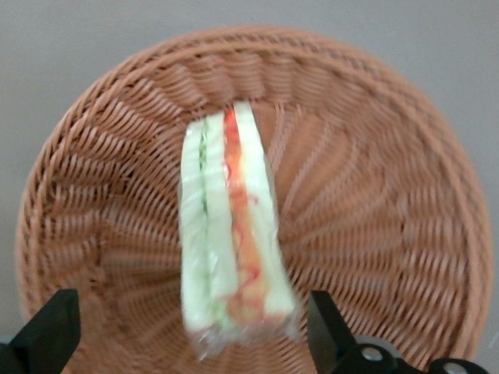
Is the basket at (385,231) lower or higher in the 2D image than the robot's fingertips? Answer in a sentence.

In the 2D image, the basket at (385,231) appears higher than the robot's fingertips.

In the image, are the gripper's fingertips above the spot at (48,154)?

No.

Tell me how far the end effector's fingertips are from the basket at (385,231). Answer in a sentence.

The basket is 164 mm away.

